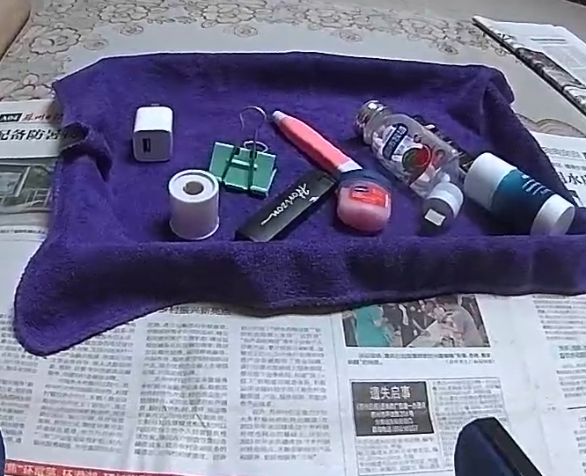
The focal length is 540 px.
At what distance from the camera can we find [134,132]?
342mm

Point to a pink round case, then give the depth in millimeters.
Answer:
(362,206), 330 millimeters

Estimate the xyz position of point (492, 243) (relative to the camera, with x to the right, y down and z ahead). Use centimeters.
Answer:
(11.7, 0.2, 30.2)

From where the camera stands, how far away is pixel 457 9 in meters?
1.813

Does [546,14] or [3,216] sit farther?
[546,14]

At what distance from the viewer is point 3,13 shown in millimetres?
459

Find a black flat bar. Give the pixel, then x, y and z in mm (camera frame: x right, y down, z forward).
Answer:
(289, 206), at (-2, -19, 330)

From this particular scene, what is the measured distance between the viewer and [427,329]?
298 mm

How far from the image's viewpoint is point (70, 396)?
0.241 metres

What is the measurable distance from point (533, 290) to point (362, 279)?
124 millimetres

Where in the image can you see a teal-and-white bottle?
(518, 193)

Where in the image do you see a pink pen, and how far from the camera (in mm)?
[314, 142], 375 mm

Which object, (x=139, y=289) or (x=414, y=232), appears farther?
(x=414, y=232)

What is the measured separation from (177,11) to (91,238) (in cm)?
37.5

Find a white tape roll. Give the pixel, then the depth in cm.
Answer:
[193, 204], 29.9 cm

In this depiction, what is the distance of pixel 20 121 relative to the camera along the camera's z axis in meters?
0.387

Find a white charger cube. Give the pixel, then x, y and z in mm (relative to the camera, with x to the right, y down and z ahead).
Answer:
(151,134), at (-92, -70, 346)

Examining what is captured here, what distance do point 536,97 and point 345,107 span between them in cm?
23.8

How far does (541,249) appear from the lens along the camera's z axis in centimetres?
31.0

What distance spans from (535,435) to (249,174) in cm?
23.5

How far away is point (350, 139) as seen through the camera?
1.325ft

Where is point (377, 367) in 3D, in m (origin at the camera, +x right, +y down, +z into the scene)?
(0.045, 0.067, 0.277)
